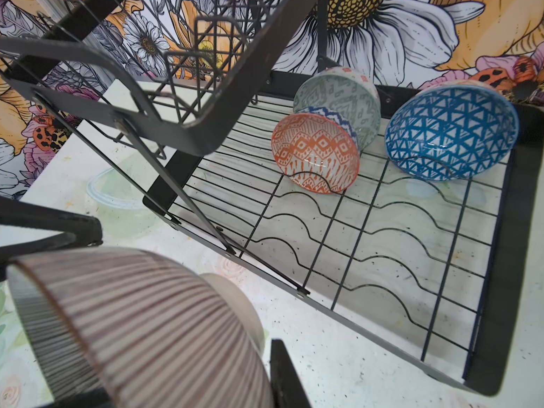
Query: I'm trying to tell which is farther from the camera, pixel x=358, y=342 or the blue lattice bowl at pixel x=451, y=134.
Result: the blue lattice bowl at pixel x=451, y=134
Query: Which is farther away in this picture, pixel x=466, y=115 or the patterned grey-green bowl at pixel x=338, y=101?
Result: the patterned grey-green bowl at pixel x=338, y=101
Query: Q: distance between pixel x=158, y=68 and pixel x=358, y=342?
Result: 69.3 cm
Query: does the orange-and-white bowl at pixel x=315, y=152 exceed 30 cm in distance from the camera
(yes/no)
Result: yes
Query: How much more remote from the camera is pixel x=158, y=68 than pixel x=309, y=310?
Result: 31.4 cm
